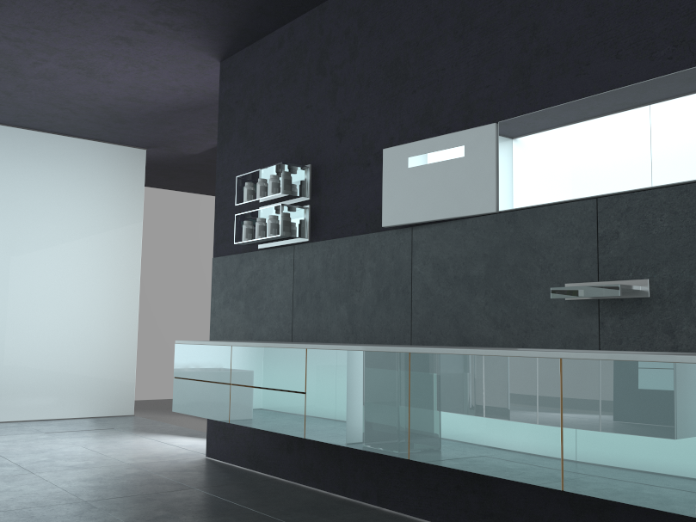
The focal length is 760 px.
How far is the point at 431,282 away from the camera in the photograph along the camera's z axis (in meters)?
4.82

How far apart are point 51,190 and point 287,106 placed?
511 centimetres

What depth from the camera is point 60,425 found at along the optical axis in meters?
9.44

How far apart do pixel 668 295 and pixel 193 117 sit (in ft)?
23.1

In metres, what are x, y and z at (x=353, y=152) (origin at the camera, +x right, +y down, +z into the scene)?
(0.04, -0.80, 5.62)

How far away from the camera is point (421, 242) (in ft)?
16.2

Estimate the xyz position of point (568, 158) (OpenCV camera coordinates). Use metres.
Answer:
(1.17, -0.54, 4.03)

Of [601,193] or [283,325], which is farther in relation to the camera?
[283,325]

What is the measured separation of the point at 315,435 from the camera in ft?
14.6

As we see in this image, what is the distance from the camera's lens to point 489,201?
4445mm

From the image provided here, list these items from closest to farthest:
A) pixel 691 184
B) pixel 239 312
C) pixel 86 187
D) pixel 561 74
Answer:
pixel 691 184
pixel 561 74
pixel 239 312
pixel 86 187

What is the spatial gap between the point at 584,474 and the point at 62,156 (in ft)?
29.6

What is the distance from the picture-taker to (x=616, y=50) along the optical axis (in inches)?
153

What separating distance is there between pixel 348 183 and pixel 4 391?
6.31 m

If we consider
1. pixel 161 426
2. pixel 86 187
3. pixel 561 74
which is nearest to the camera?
pixel 561 74

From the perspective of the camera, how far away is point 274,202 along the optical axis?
6.28 m

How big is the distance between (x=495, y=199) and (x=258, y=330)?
2.79m

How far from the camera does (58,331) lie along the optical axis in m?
10.1

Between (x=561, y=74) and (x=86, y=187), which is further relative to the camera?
(x=86, y=187)

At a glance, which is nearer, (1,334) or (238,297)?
(238,297)

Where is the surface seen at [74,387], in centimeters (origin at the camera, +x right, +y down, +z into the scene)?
(-363, 168, 1019)

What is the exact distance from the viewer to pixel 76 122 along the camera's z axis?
9.72 metres

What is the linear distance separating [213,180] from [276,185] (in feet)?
24.0
